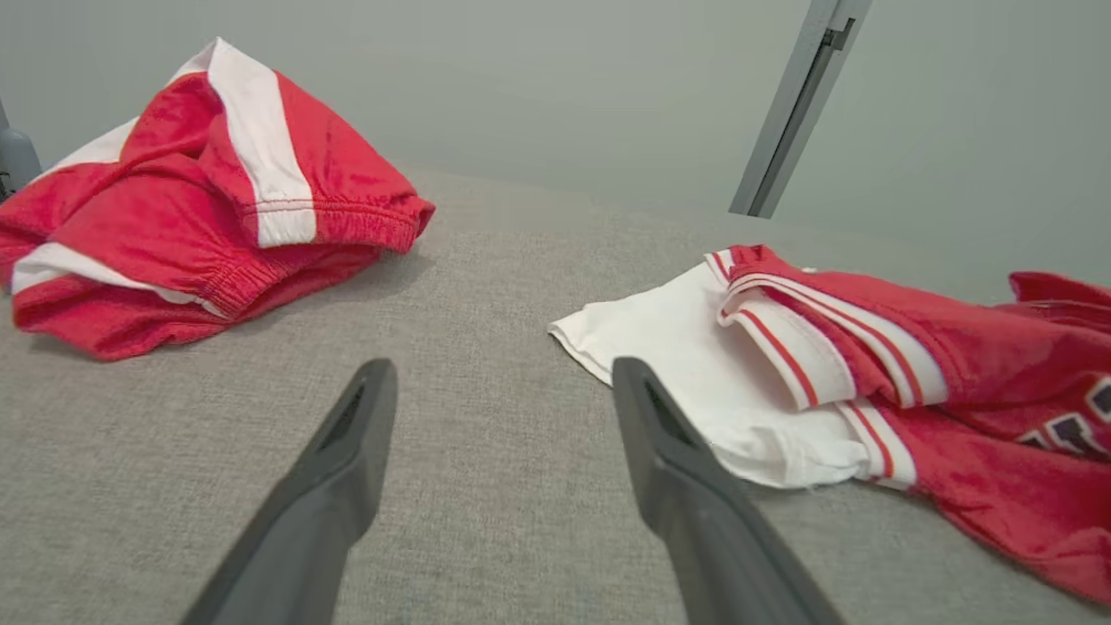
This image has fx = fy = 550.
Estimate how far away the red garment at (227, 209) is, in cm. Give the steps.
True size ≈ 15.2 cm
Edge pixels: (60, 338), (343, 121)
Apparent size = √((343 − 60)² + (338 − 121)²) = 357 px
Depth = focal length × true size ÷ apparent size = 550 × 15.2 ÷ 357 = 23.4 cm
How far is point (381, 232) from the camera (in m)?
0.244
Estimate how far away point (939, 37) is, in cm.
58.7
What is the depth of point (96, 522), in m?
0.163
